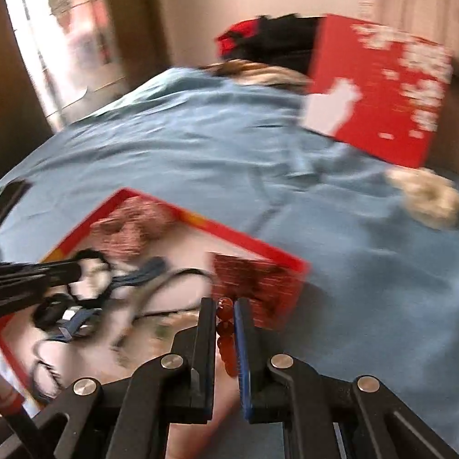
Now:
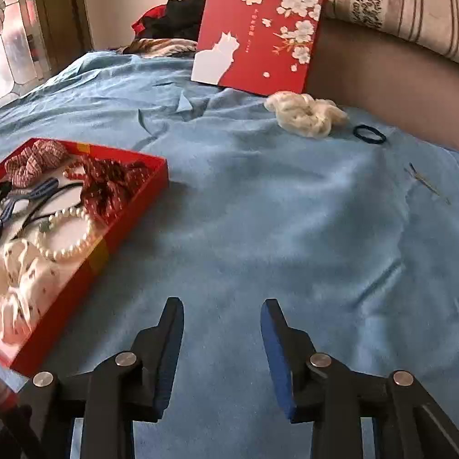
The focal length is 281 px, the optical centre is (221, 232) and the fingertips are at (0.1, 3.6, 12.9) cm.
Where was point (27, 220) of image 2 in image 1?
[136, 315]
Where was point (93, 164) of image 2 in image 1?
[223, 265]
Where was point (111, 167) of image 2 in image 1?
[246, 271]
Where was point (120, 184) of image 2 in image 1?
[258, 298]
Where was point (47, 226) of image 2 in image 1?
[164, 330]
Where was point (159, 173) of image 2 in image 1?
[298, 280]
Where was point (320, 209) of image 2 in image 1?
[444, 330]
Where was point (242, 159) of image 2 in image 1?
[379, 262]
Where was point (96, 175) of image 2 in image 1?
[229, 281]
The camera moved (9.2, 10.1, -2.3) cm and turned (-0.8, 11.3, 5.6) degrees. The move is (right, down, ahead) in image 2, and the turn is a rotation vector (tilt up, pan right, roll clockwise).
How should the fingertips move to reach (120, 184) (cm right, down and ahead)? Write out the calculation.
In image 1: (258, 298)
Lens distortion: small
Corrected for the turn = (258, 298) rotated by (0.8, -11.3, -5.6) degrees = (208, 292)
Disparity in y = 292 - 184 = 108 px
Pixels from centre = 292 - 232 = 60 px
Depth = (focal length × move down - pixels from centre × move ahead) / disparity = (281 × 10.1 - 60 × (-2.3)) / 108 = (2838.1 - (-138)) / 108 = 2976.1 / 108 = 27.6 cm
Right of the camera ≈ -10.5 cm
Down from the camera ≈ -5.0 cm
Offset = (right, down, depth) - fingertips = (-10.5, -5.0, 27.6) - (0.1, 3.6, 12.9) = (-10.6, -8.6, 14.7) cm
Is that point where the fingertips would close? no
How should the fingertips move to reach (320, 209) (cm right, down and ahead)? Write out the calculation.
In image 1: (444, 330)
Lens distortion: too large to triangulate
Depth by eye ≈ 27.3 cm
Right of the camera ≈ 10.1 cm
Down from the camera ≈ -2.4 cm
Offset = (right, down, depth) - fingertips = (10.1, -2.4, 27.3) - (0.1, 3.6, 12.9) = (10.0, -6.0, 14.4) cm
Is that point where the fingertips would close? no
